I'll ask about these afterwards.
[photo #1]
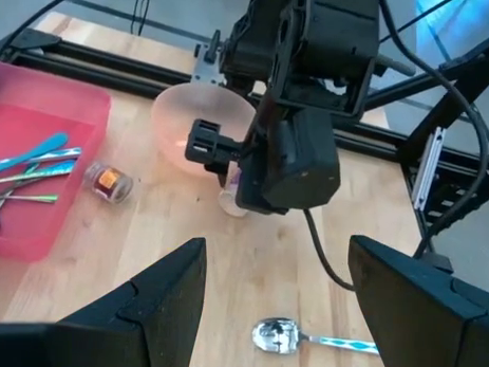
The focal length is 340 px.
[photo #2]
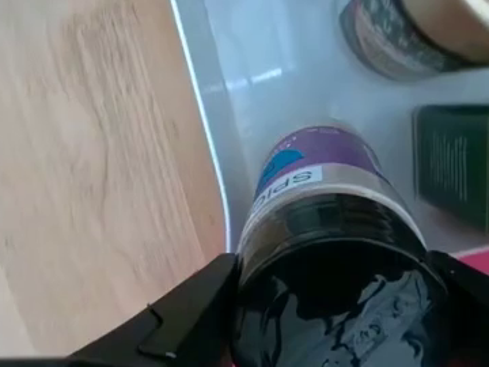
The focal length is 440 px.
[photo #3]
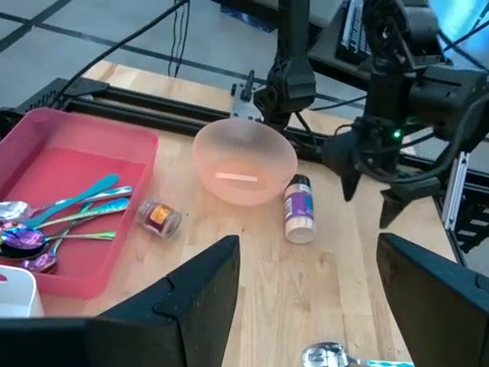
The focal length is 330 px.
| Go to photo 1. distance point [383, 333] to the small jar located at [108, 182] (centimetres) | 41.0 |
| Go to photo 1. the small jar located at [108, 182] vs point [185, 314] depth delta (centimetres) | 35.5 |
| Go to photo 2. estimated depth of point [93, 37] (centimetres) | 19.9 |
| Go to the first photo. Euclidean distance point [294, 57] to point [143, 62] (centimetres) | 45.2 |
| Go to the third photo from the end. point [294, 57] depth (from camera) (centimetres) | 26.8 |
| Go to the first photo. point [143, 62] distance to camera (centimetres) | 63.6 |
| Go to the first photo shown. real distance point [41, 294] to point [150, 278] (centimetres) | 37.2 |
